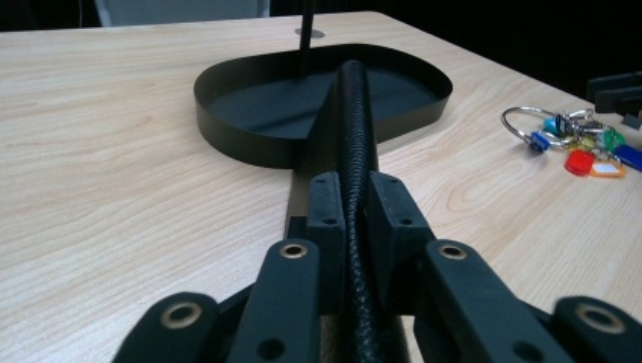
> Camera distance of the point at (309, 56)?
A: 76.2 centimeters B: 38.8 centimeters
B
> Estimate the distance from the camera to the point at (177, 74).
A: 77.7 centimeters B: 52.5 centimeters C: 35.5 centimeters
C
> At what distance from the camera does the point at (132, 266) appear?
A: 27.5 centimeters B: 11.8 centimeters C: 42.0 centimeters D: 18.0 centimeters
D
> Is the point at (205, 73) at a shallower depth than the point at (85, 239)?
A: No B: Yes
A
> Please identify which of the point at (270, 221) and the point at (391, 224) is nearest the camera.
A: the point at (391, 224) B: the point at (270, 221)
A
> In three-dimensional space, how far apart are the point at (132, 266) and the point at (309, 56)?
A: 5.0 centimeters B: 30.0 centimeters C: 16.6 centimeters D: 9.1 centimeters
B
